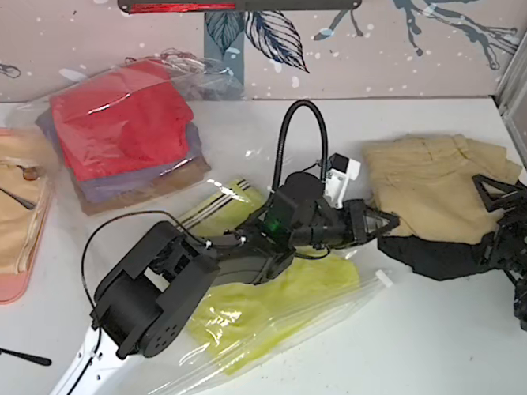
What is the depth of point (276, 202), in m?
0.820
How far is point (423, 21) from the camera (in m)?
1.158
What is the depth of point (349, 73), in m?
1.234
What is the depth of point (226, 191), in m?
1.027
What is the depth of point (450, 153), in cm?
100.8
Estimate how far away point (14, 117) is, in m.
1.195
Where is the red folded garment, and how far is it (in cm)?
(129, 118), 107.6 cm
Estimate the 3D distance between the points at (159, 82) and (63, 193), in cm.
28.1
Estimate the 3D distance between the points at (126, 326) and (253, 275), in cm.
22.0
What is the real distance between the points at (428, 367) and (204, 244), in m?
0.462
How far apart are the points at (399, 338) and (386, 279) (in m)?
0.094
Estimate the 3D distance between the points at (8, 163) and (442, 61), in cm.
92.5
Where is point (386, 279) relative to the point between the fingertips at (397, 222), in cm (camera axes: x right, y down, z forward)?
-2.1, 8.9, -0.9
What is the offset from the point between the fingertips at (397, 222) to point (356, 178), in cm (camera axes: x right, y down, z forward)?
-6.5, -7.0, 0.3
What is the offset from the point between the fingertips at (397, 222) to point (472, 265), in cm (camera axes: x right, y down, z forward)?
12.8, 7.3, 1.5
